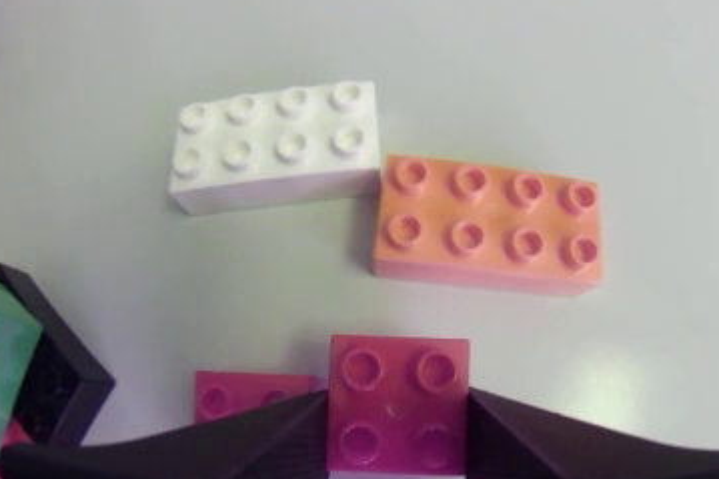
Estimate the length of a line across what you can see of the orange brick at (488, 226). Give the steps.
Actual size ≈ 6.1 cm
Edge pixels: (376, 214), (599, 238)
Size in pixels = √((599 − 376)² + (238 − 214)²) = 224 px
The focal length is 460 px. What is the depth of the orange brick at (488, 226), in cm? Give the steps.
Distance from the camera = focal length × actual size / size in pixels = 460 × 6.1 / 224 = 12.5 cm
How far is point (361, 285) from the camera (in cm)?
13.4
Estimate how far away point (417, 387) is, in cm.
9.9
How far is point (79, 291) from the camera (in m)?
0.130
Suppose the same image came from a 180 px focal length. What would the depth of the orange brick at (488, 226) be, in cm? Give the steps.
Distance from the camera = focal length × actual size / size in pixels = 180 × 6.1 / 224 = 4.9 cm
